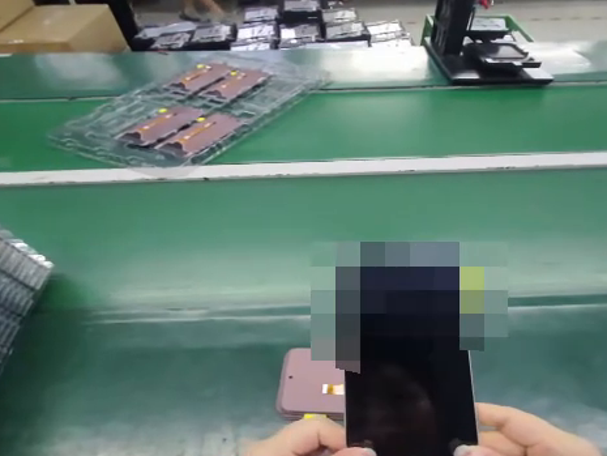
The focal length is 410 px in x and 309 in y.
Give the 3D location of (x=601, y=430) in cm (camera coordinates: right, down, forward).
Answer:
(25.3, 22.6, 30.0)

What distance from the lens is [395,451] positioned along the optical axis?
0.701 ft

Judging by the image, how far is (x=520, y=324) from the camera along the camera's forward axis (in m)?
0.390

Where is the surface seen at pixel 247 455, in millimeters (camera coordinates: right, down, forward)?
(-31, 173, 216)

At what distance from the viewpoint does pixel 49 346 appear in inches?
15.94

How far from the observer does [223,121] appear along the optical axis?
0.756 meters

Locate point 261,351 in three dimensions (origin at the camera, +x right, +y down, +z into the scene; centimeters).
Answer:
(-3.9, 15.8, 37.8)

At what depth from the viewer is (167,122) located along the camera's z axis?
2.501 ft

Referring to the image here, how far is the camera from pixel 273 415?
33.4 cm

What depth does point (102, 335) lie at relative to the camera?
0.409 m

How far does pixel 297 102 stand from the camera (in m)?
0.820

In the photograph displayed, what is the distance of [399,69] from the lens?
89.9 centimetres
